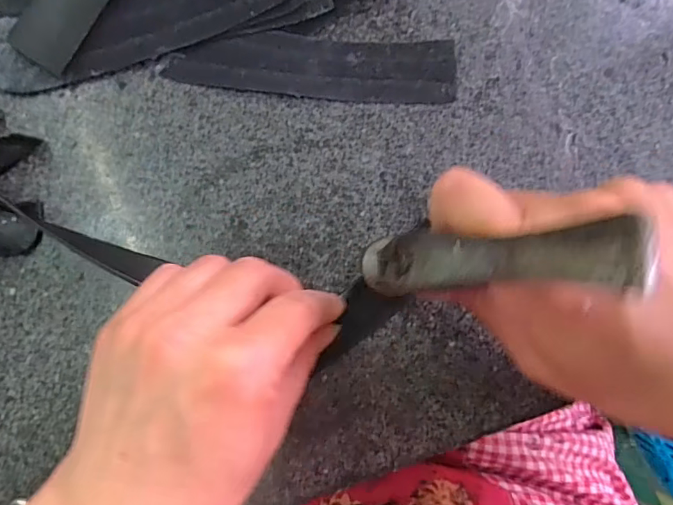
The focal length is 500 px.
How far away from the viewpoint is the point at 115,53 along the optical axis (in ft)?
0.791

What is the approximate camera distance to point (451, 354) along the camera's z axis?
257mm

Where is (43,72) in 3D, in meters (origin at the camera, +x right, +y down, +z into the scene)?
(-0.145, -0.089, 0.237)

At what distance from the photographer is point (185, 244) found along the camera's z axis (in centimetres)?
24.5

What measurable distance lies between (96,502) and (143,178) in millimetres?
147

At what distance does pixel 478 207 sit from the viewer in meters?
0.172

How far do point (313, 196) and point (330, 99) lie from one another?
51mm

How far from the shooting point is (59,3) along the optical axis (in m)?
0.234

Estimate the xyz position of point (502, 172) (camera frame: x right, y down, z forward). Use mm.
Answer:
(86, -42, 267)

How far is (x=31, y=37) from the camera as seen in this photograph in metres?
0.233

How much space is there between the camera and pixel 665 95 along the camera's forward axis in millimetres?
280

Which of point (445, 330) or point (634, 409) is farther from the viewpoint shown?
point (445, 330)

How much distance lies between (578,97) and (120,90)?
0.240 metres

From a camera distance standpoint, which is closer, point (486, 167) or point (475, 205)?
point (475, 205)

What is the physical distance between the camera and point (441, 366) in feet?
0.841

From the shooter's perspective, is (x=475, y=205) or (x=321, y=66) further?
(x=321, y=66)

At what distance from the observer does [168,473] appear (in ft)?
0.535

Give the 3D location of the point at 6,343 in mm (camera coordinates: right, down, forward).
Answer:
(-161, 44, 232)

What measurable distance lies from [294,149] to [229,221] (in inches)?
1.97

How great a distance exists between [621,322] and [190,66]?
0.218 meters

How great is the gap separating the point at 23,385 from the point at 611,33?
353mm
